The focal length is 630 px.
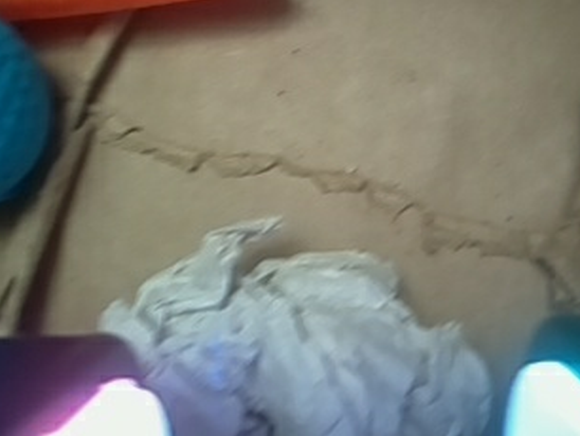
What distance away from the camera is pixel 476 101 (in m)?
0.122

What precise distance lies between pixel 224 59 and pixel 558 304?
3.21 inches

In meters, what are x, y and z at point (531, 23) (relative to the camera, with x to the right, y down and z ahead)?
(0.048, -0.038, 0.119)

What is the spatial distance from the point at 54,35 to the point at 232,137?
0.046 m

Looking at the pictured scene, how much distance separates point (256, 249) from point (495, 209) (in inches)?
1.87

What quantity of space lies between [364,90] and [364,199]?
0.88 inches

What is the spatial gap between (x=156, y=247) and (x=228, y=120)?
30 millimetres

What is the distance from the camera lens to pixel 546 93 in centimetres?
11.9

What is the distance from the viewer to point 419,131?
12.3 cm

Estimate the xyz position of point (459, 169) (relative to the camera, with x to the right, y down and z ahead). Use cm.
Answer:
(3.3, -0.9, 12.2)

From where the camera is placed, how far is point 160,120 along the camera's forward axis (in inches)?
5.16

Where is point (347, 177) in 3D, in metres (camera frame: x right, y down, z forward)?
(0.012, -0.008, 0.125)

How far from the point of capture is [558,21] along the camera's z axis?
0.389 ft

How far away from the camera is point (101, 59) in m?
0.129

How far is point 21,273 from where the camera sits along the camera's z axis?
0.124m

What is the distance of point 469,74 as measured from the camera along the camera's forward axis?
122 millimetres

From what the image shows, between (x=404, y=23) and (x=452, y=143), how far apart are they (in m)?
0.026

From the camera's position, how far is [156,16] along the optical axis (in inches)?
5.18
